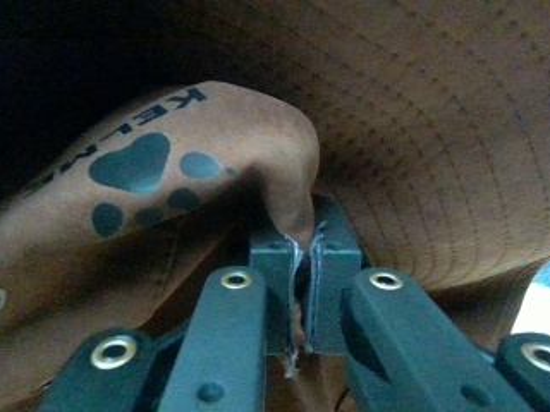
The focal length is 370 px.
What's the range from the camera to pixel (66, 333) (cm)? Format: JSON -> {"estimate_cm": 8.8}
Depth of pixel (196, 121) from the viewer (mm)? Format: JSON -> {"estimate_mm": 81}
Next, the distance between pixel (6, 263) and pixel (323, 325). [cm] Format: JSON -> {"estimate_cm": 7.3}
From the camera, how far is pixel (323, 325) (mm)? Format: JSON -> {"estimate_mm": 92}
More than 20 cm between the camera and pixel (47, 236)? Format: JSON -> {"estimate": false}
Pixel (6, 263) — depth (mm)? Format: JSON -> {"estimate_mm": 76}
